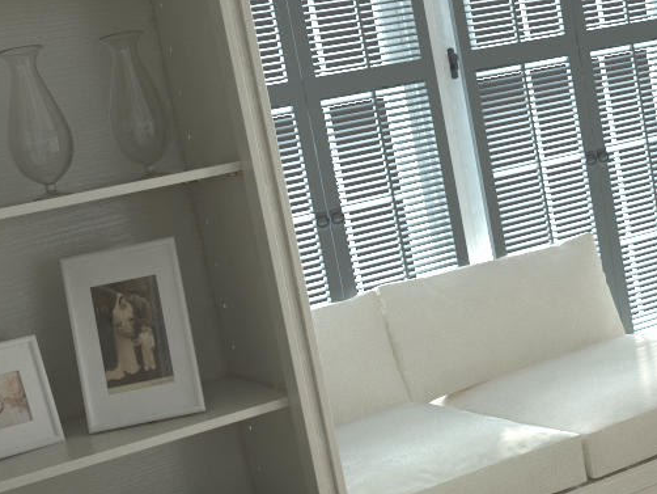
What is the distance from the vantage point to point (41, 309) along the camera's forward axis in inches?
83.6

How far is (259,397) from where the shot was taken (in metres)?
2.01

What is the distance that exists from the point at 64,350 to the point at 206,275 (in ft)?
1.02

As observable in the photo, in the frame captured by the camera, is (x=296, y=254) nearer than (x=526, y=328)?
Yes

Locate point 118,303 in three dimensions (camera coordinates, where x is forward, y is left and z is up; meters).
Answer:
(2.01, 0.36, -0.10)

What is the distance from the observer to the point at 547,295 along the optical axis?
343 cm

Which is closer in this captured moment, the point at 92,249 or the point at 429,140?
the point at 92,249

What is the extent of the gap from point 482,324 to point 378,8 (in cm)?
96

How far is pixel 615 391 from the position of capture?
9.64 ft

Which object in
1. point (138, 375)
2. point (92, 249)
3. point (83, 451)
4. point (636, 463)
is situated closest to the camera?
point (83, 451)

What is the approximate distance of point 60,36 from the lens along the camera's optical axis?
2.15 metres

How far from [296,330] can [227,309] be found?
1.03 feet

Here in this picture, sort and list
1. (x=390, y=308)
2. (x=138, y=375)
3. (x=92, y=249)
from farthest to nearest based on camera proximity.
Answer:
(x=390, y=308), (x=92, y=249), (x=138, y=375)

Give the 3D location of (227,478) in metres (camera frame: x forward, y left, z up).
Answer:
(2.28, 0.20, -0.46)

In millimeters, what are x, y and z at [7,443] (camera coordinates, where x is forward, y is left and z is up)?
(1932, 541, -330)

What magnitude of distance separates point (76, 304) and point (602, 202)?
2.15 meters

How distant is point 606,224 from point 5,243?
7.14ft

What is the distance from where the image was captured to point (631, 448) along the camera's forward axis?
278 centimetres

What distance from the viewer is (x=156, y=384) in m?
1.98

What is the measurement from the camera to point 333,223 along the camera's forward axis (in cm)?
327

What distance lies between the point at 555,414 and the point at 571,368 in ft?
1.24

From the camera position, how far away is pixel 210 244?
7.29 ft
